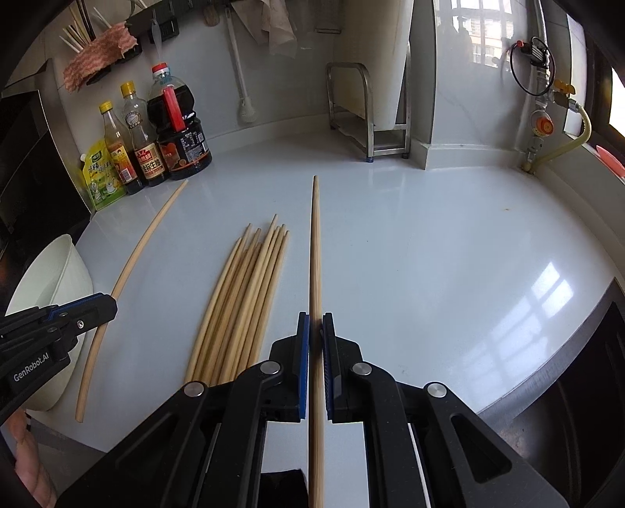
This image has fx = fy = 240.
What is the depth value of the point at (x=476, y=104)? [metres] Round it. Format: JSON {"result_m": 0.26}
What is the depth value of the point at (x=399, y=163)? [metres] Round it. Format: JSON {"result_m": 0.35}
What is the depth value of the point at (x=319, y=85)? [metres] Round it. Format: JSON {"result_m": 0.43}
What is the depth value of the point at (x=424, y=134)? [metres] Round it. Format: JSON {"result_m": 0.32}
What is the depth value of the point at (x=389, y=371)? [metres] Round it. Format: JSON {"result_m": 0.16}
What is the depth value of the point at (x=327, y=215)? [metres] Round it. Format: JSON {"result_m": 0.28}
